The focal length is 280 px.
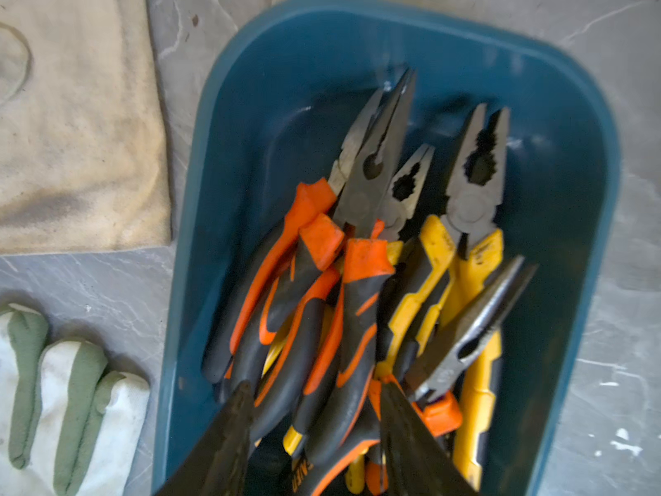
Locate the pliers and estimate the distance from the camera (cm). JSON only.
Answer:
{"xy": [361, 300], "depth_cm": 11.7}

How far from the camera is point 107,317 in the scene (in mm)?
164

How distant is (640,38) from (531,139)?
0.12 m

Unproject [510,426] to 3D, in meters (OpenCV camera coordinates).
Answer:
(0.086, 0.080, 0.141)

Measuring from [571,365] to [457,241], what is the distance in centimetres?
6.5

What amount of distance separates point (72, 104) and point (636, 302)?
0.37 m

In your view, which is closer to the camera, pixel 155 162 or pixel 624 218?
pixel 155 162

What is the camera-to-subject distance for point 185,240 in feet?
0.33

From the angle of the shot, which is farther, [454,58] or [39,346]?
[39,346]

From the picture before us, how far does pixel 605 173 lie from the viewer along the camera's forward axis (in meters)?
0.12

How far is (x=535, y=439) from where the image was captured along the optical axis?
0.426 ft

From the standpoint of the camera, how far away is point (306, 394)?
0.13 m

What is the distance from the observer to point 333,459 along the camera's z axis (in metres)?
0.12

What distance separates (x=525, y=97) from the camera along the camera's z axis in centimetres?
12.3

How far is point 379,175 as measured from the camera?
125 millimetres

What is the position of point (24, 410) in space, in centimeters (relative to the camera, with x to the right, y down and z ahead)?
(-18.3, 9.1, 15.7)

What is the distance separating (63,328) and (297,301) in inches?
6.16

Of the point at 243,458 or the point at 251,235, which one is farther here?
the point at 251,235
